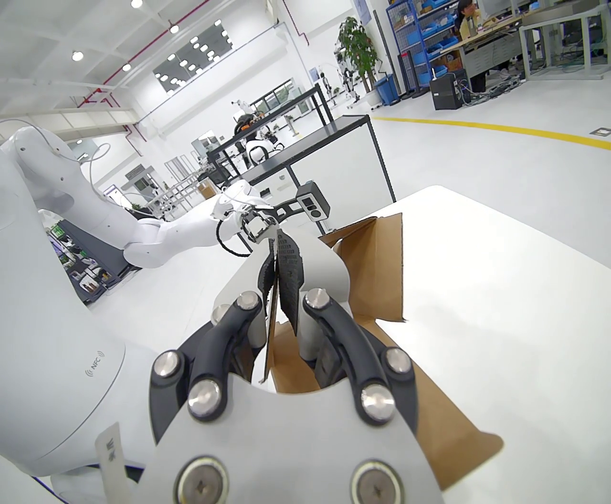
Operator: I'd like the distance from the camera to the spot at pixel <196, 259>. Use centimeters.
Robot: 325.7cm.
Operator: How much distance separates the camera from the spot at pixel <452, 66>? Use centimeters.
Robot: 385.5cm.
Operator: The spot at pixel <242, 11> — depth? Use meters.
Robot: 4.909m.
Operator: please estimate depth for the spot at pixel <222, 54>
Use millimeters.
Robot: 5293mm.
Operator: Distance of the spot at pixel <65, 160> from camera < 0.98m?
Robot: Yes.
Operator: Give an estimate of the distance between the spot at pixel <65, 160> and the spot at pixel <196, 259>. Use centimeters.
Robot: 304.8cm.
